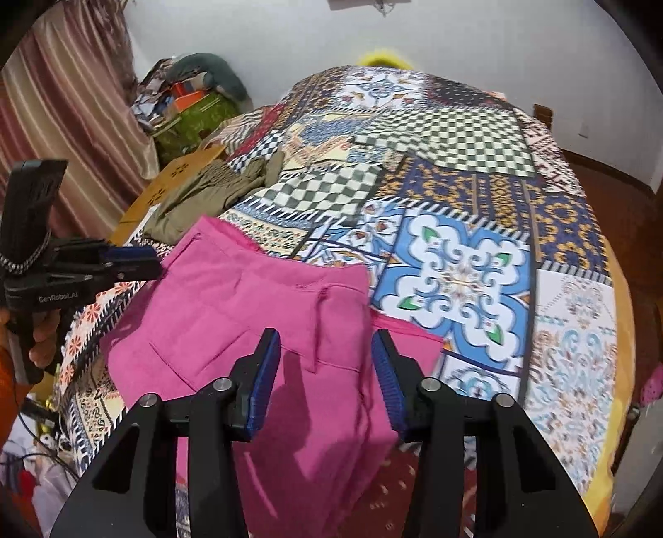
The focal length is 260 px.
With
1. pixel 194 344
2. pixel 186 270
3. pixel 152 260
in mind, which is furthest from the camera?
pixel 186 270

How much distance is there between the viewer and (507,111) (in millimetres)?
309

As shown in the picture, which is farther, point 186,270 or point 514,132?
point 514,132

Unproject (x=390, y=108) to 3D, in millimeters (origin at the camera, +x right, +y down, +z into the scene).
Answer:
(137, -342, 431)

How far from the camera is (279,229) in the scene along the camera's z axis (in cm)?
27.2

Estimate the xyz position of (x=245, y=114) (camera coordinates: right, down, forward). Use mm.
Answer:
(-342, -698, 914)

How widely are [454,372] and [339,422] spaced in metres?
0.10

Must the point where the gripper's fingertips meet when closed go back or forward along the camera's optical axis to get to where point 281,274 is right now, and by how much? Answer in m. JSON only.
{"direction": "forward", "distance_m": 0.043}

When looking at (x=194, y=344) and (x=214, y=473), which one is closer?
(x=214, y=473)

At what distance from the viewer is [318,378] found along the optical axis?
0.12 metres

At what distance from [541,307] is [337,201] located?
0.747 feet

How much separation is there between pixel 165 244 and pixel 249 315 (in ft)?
1.06

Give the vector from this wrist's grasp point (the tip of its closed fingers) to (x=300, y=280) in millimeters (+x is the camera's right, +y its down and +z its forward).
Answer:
(-17, -33, 37)

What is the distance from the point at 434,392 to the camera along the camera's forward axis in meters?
0.07

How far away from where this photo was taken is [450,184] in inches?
10.64

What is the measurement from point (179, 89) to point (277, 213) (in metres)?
1.60

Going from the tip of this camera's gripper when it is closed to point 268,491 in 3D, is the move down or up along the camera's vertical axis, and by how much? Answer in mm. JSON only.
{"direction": "down", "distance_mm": 64}

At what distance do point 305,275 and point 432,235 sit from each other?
0.13 meters

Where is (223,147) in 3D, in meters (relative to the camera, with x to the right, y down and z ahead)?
(-0.339, -0.429, 0.737)

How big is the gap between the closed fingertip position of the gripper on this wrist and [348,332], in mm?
14

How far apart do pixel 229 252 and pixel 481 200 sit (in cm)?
26.6

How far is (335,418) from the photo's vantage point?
107mm

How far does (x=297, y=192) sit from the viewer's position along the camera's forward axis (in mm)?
294

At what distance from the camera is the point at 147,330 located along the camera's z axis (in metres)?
0.17

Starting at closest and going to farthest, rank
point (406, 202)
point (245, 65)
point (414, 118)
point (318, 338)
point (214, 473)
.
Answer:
point (214, 473) < point (318, 338) < point (406, 202) < point (414, 118) < point (245, 65)

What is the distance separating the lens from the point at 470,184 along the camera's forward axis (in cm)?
26.9

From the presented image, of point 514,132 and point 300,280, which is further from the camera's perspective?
point 514,132
